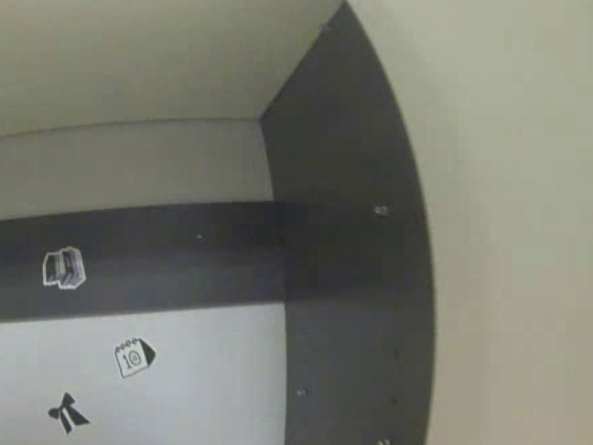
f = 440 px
Question: How far does the camera sit from point (175, 30)?
Answer: 0.295 m

Question: how far away is point (34, 161) from the camera in this shot
Answer: 0.392 m

Question: which one is more distant point (371, 212) or point (8, 347)
Answer: point (8, 347)

Question: Taking 0.1 m as the threshold, is point (92, 54) beyond it from the camera?
Answer: yes

